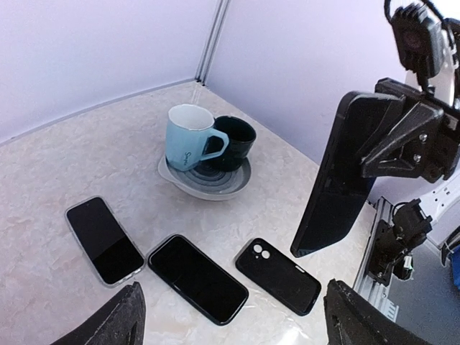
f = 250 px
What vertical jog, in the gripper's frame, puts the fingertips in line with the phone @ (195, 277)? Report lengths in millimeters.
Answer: down by 203
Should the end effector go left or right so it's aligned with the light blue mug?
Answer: left
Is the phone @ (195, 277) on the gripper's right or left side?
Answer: left
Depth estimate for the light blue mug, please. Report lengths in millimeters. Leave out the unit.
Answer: 448
